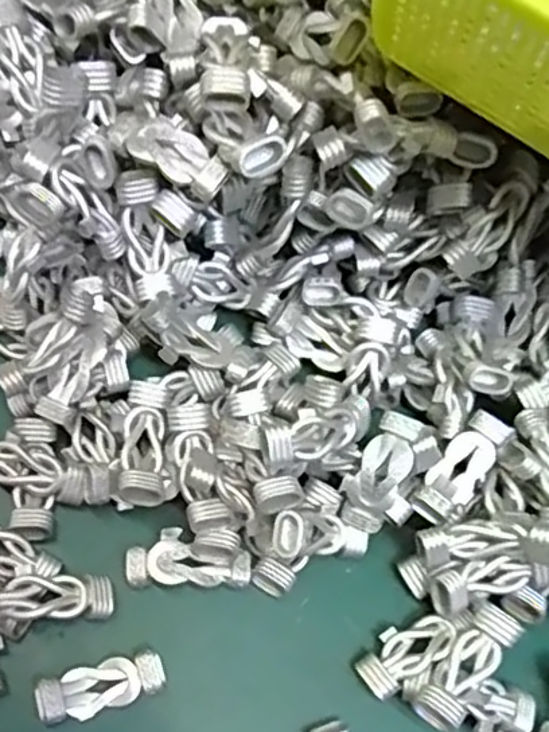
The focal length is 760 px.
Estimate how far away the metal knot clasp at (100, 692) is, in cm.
25.5
